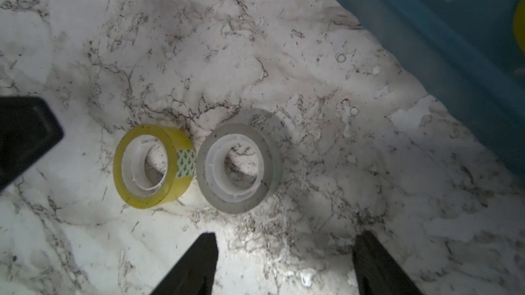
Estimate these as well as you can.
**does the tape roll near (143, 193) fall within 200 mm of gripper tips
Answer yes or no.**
yes

